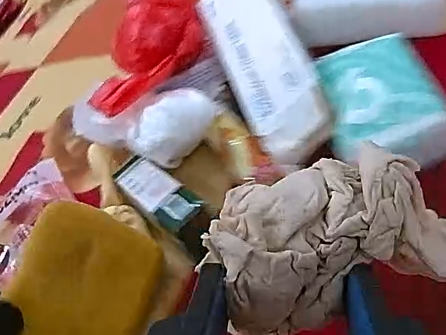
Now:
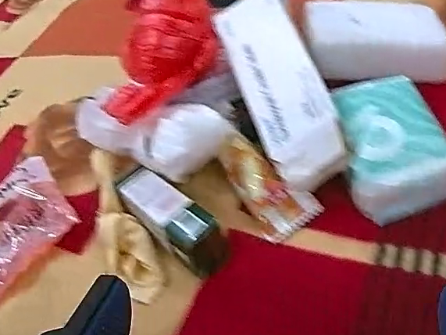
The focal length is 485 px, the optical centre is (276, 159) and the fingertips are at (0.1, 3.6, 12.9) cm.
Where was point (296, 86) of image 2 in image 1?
[276, 58]
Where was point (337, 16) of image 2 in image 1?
out of view
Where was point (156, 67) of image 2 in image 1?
[141, 57]
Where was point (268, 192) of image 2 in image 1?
[255, 169]
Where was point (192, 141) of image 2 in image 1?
[177, 125]
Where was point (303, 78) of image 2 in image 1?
[282, 49]
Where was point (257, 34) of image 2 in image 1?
[239, 11]
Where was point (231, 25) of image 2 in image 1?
[215, 6]
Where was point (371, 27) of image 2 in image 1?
out of view
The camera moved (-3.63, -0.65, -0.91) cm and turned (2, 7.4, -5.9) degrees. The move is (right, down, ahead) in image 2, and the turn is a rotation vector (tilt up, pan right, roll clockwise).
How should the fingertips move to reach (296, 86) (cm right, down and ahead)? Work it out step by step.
Match in image 1: (276, 58)
Lens distortion: small
Corrected for the turn = (276, 58) rotated by (-2, -7.4, 5.9) degrees = (223, 72)
Parallax in x = 223 - 296 = -73 px
Pixels from centre = 223 - 276 = -53 px
Depth = (focal length * move right - pixels from centre * move ahead) / parallax = (485 * (-3.63) - (-53) * (-0.91)) / (-73) = (-1760.55 - 48.23) / (-73) = -1808.78 / (-73) = 24.8 cm
Right of the camera = (x - centre x) * depth / focal length = (296 - 276) * 24.8 / 485 = 1.0 cm
Down from the camera = (y - centre y) * depth / focal length = (86 - 159) * 24.8 / 485 = -3.7 cm
Offset = (right, down, depth) - fingertips = (1.0, -3.7, 24.8) - (0.1, 3.6, 12.9) = (0.9, -7.3, 11.9) cm
Between the fingers? no
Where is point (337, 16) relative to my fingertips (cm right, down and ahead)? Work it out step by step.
Match in image 1: out of view, so can't triangulate
Depth by eye ~ 28.8 cm
Right of the camera ~ 3.7 cm
Down from the camera ~ -8.8 cm
Offset = (right, down, depth) - fingertips = (3.7, -8.8, 28.8) - (0.1, 3.6, 12.9) = (3.6, -12.4, 15.9) cm
Between the fingers? no
